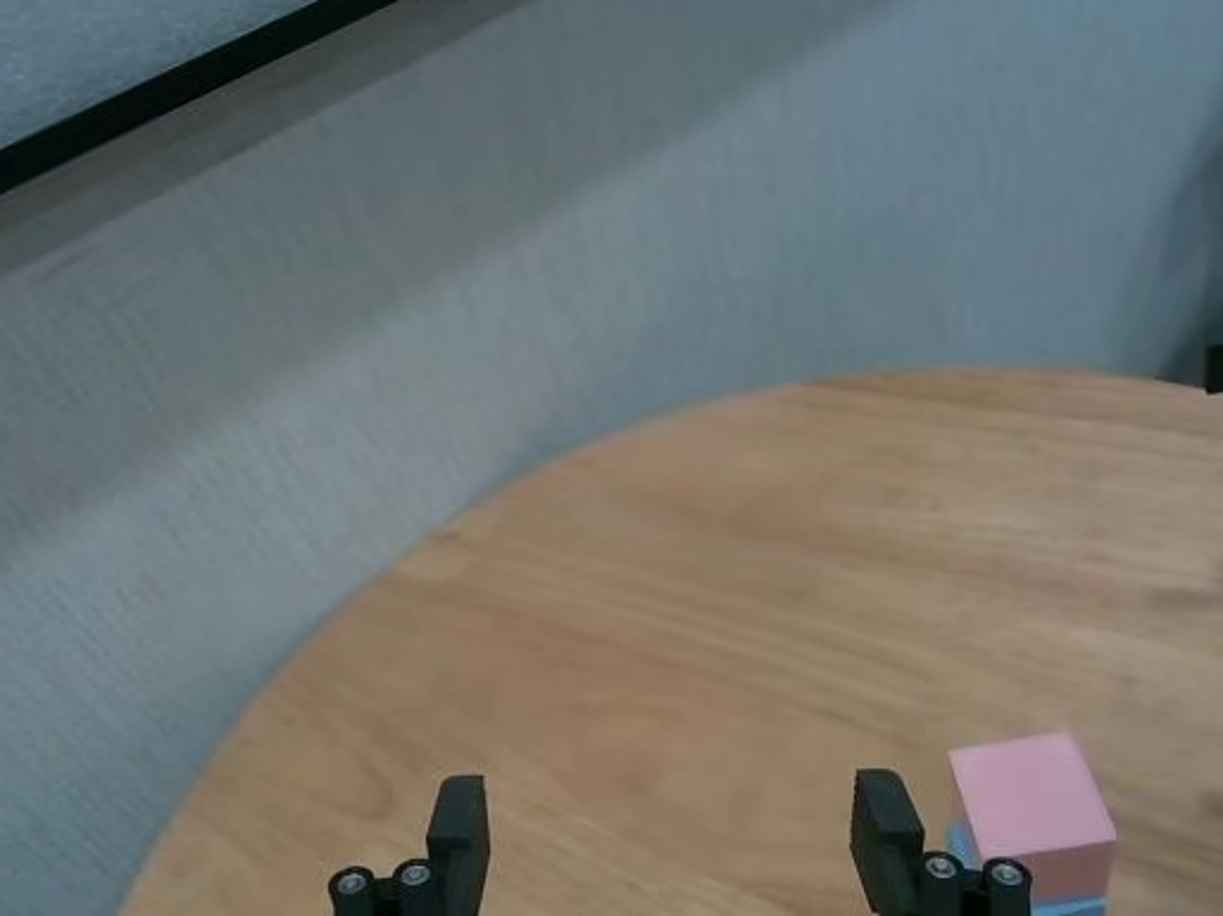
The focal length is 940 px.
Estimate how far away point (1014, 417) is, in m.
0.449
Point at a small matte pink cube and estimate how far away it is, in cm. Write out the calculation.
Pixel: (1031, 798)
Edge pixels: (1018, 737), (1057, 897)
Size in pixels = sqrt((1057 - 1018)^2 + (897 - 737)^2) = 165 px
Real size: about 3.9 cm
Depth = focal length * real size / size in pixels = 940 * 3.9 / 165 = 22.2 cm
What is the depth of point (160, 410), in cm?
38.8
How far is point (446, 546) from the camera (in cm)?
49.4
